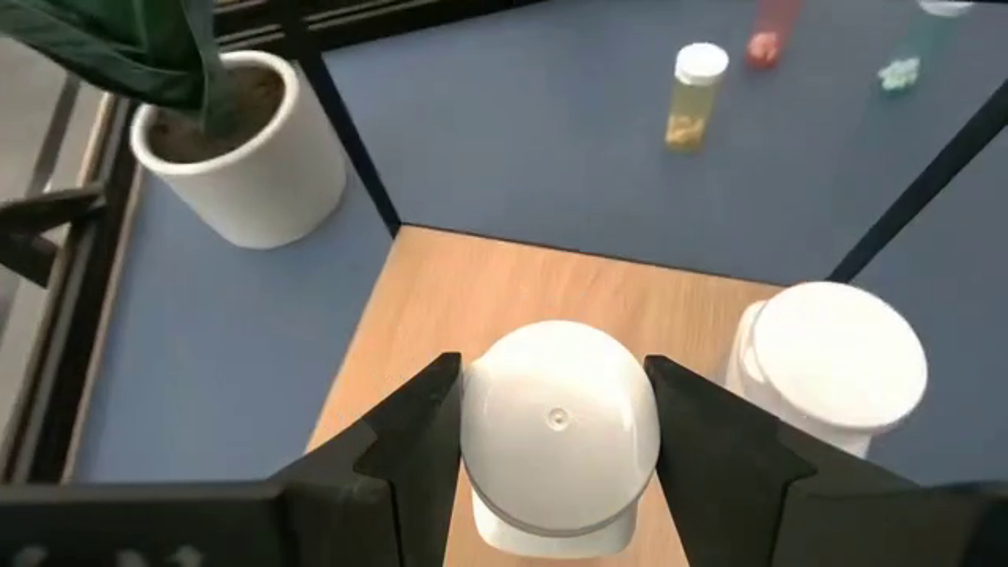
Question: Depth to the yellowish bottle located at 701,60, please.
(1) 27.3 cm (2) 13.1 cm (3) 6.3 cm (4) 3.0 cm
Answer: 1

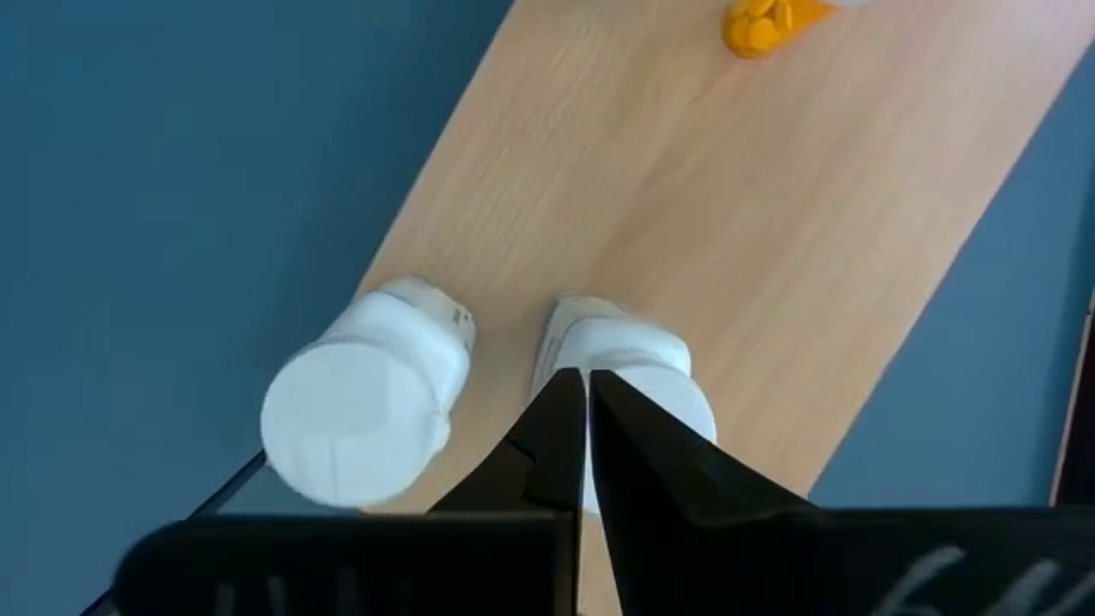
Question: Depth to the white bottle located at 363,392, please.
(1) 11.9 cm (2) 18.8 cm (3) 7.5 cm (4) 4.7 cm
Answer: 1

